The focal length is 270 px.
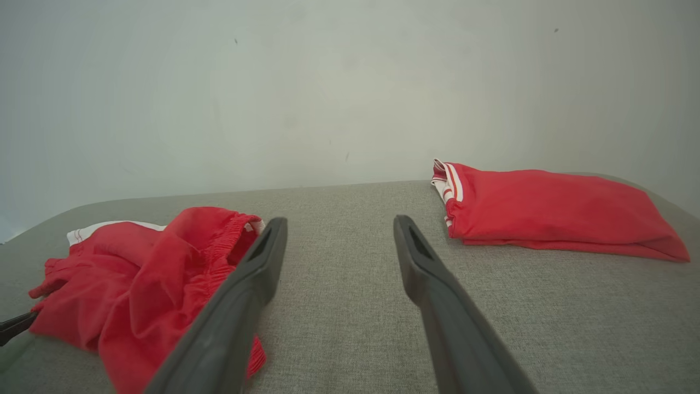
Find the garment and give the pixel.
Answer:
(148,279)

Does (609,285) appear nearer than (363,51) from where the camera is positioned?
Yes

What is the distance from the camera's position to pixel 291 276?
0.248 metres

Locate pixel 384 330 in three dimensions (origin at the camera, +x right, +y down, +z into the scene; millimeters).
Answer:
(24, 82, 193)

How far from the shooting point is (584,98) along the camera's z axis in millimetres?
449

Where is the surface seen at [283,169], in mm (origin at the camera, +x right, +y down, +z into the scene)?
(-148, -104, 590)

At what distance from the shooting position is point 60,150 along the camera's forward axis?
64.0 centimetres

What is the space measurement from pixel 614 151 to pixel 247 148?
72.5cm

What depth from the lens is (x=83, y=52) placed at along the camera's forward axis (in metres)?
0.519

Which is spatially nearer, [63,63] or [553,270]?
[553,270]

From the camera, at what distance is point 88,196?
0.698 metres

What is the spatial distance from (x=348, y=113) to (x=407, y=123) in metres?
0.115

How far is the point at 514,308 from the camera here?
7.71 inches

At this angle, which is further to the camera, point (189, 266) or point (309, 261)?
point (309, 261)

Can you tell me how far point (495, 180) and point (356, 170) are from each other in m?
0.311

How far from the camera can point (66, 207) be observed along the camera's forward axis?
729 millimetres

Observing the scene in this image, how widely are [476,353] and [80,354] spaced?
0.966 ft

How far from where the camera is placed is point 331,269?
24.9 cm
